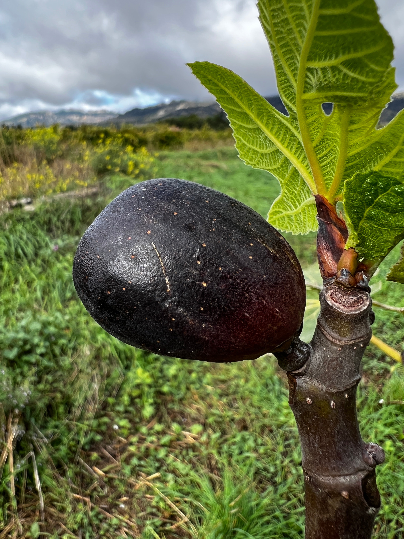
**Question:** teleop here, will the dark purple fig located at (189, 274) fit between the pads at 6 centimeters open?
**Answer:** Yes

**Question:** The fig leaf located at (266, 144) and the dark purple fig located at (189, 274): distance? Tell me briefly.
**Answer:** Around 4.1 centimeters.

